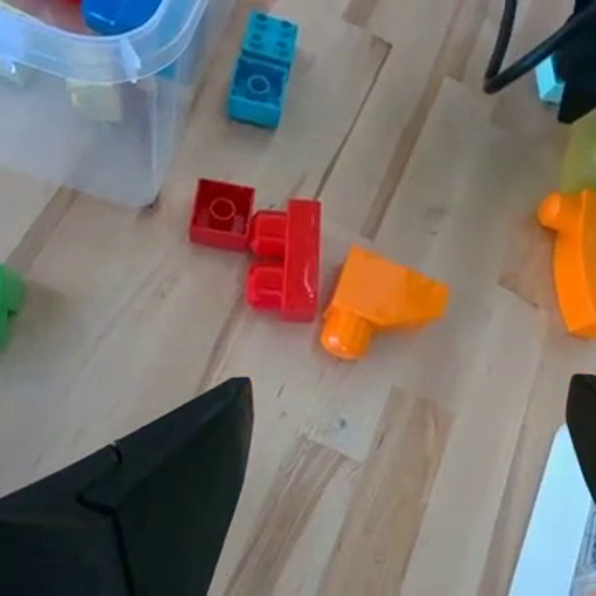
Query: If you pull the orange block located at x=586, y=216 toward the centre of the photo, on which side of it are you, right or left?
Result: left
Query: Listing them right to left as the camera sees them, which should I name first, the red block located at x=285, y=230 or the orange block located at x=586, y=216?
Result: the orange block
